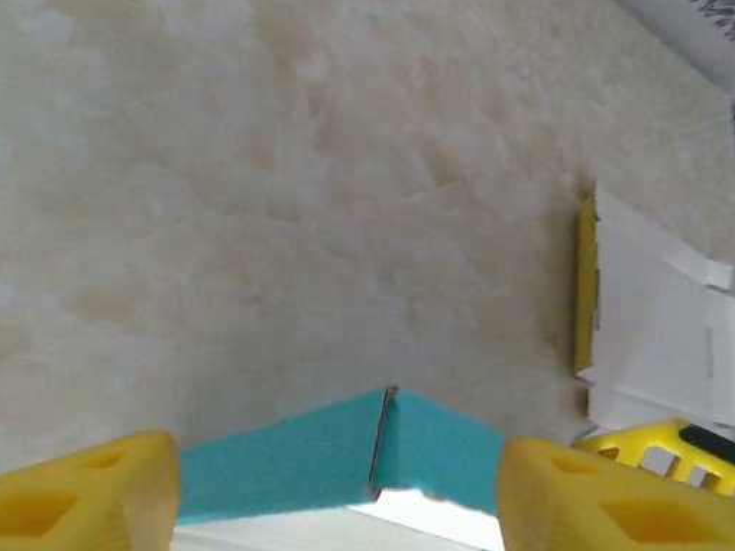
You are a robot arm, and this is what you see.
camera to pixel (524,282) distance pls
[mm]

399 mm

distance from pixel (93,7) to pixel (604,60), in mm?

451 mm

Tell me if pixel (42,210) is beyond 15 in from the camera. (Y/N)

N

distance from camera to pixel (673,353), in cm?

51.9 cm

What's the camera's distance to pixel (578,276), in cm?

42.7 cm

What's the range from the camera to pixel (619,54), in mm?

546 mm

